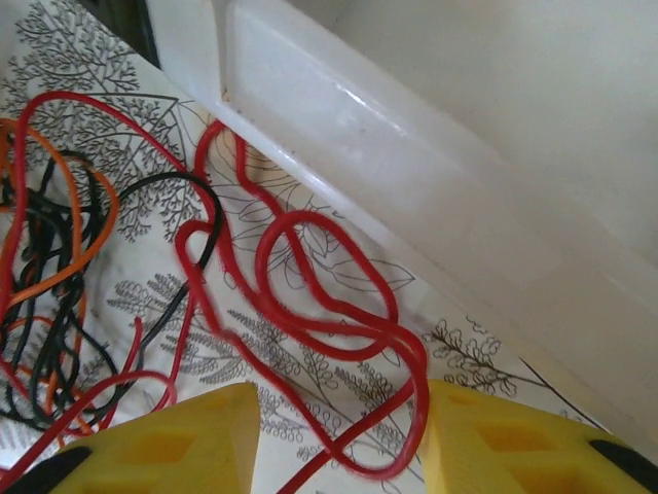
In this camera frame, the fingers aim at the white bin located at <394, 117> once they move up.
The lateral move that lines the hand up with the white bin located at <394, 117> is 0.7 centimeters right.
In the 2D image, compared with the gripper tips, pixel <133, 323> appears higher.
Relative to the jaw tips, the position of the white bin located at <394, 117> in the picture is higher.
